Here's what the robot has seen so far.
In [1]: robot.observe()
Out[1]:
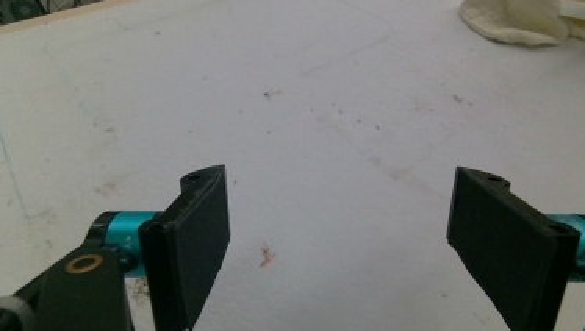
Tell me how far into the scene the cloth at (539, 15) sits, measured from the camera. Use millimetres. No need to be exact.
301 millimeters
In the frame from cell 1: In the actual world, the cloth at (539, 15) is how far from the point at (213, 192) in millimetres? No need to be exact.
354 millimeters
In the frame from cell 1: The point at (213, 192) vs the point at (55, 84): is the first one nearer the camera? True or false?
true
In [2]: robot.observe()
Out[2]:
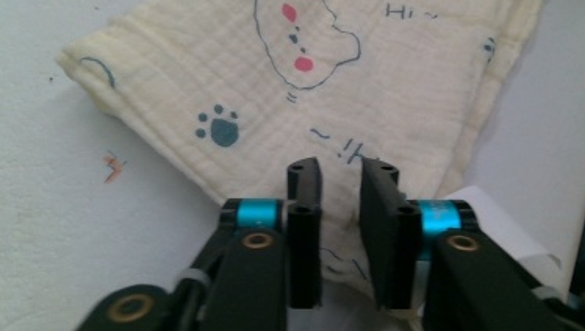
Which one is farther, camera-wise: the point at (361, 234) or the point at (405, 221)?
the point at (361, 234)
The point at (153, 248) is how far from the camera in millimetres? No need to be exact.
107 millimeters
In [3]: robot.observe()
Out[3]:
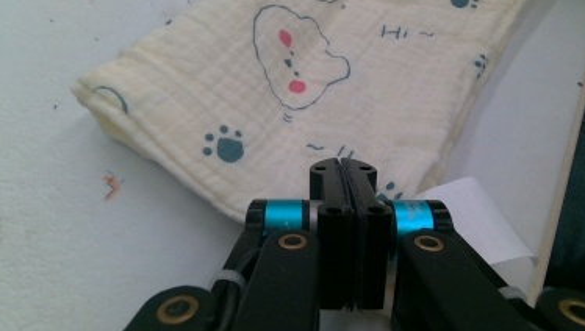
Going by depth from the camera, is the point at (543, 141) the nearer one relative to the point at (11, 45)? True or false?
true
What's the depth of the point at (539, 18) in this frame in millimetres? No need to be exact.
201 millimeters
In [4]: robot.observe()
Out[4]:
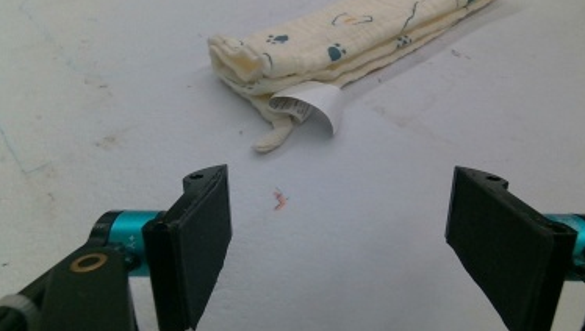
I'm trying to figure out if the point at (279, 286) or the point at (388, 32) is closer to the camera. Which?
the point at (279, 286)
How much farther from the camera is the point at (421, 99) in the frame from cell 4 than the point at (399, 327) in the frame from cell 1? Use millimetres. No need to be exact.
77 millimeters
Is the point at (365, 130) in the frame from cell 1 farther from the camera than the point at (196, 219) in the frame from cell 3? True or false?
true
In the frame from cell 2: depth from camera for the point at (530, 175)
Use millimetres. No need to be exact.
126 millimeters
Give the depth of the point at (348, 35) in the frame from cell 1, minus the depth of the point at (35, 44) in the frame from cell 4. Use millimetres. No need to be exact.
63 millimeters
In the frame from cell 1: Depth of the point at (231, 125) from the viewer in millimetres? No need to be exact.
243 millimeters
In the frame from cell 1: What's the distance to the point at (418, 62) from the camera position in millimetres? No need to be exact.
294 millimeters
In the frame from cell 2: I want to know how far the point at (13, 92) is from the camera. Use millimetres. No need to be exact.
137 millimeters
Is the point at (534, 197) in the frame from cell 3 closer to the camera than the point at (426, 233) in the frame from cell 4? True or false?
true
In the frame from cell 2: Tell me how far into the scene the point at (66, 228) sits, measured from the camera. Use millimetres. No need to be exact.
109 millimeters
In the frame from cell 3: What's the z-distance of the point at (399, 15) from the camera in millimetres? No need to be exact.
190 millimeters
